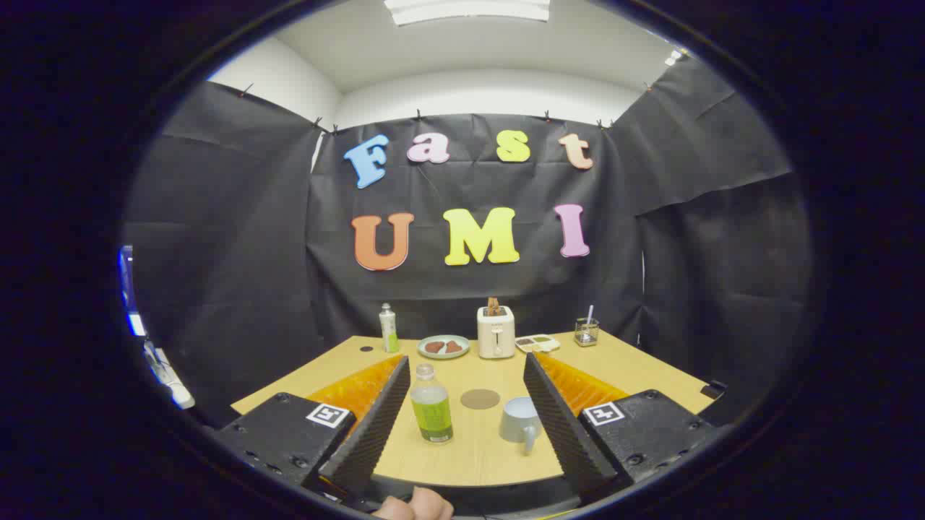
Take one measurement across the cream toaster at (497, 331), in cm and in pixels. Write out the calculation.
Real span ≈ 12.2 cm
Edges: (478, 333), (514, 331)
Span in the image = √((514 − 478)² + (333 − 331)²) = 36 px
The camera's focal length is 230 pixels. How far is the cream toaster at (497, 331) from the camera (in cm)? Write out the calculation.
Depth = focal length × real span ÷ span in the image = 230 × 12.2 ÷ 36 = 77.9 cm
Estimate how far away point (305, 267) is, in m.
0.965
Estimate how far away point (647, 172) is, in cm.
87.0
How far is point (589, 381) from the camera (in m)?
0.093
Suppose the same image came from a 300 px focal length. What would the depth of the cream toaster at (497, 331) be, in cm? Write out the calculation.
Depth = focal length × real span ÷ span in the image = 300 × 12.2 ÷ 36 = 101.7 cm
